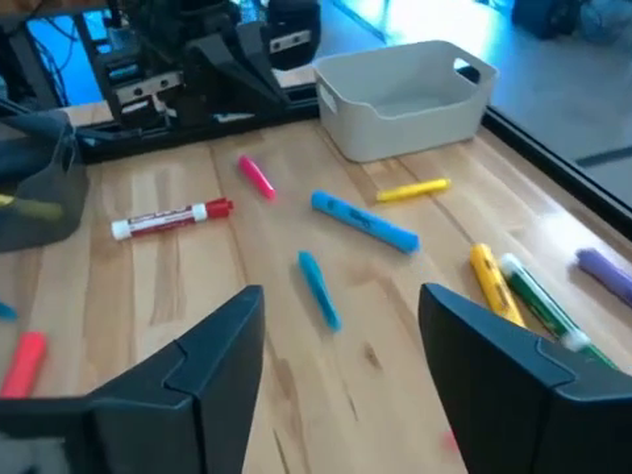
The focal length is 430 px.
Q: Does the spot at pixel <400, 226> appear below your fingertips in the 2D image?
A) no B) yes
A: A) no
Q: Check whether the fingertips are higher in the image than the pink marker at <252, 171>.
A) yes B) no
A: B) no
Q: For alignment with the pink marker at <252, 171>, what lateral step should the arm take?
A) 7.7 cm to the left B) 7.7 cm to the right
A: A) 7.7 cm to the left
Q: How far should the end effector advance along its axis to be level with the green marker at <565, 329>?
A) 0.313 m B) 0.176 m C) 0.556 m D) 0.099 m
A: B) 0.176 m
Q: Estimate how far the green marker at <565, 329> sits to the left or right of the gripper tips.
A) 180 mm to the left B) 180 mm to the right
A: B) 180 mm to the right
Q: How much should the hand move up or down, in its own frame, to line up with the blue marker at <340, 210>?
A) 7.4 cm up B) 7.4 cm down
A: B) 7.4 cm down
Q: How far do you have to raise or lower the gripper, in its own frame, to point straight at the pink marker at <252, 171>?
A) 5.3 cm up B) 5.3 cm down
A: B) 5.3 cm down
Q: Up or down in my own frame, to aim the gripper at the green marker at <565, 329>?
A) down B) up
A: A) down
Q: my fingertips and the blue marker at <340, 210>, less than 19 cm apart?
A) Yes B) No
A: B) No
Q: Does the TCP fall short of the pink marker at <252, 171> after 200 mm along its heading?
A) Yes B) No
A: A) Yes
